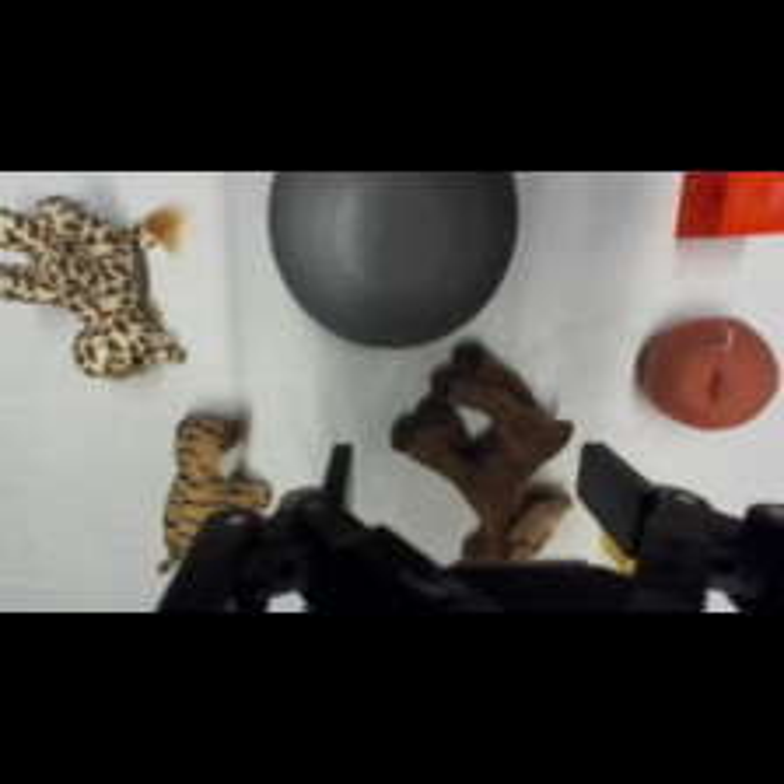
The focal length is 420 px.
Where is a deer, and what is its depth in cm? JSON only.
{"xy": [484, 446], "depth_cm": 39.8}
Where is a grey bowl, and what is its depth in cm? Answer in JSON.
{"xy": [393, 253], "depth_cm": 35.8}
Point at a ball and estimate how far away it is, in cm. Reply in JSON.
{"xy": [708, 372], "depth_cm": 33.0}
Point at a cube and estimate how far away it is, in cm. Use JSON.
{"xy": [733, 201], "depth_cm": 30.8}
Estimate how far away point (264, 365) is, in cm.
39.0
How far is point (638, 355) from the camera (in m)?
0.393
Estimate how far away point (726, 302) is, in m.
0.380
